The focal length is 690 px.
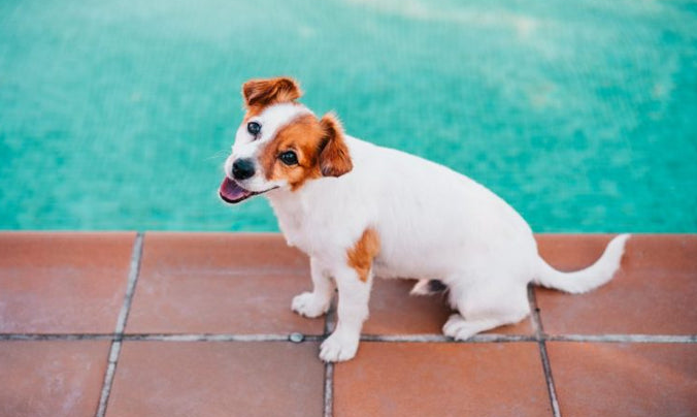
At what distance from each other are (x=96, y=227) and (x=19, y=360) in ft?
4.77

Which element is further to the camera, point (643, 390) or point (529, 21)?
point (529, 21)

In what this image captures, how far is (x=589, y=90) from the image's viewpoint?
15.2ft

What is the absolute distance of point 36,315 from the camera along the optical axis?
2.81 m

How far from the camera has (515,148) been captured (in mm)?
4334

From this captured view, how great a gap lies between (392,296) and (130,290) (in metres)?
1.11

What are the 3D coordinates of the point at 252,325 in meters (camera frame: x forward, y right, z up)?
(2.82, -0.39, -0.48)

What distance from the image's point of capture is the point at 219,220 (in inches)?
159

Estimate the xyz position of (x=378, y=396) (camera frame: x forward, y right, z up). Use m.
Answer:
(2.60, 0.11, -0.71)

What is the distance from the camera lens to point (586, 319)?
287 centimetres

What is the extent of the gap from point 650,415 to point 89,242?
2405 millimetres

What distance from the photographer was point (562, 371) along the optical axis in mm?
2683

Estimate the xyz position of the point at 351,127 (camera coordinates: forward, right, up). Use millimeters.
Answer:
(4488, 17, 525)

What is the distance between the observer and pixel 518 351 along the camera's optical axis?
9.02 ft

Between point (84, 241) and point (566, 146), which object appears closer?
point (84, 241)

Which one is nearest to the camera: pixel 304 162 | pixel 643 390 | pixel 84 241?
pixel 304 162

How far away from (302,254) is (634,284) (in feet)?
4.79

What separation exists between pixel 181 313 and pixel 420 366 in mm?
993

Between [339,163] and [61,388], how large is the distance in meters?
1.38

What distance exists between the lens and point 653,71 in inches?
187

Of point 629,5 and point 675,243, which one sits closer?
point 675,243

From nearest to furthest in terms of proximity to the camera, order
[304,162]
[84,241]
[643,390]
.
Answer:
[304,162]
[643,390]
[84,241]

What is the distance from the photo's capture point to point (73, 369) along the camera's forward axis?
264 cm
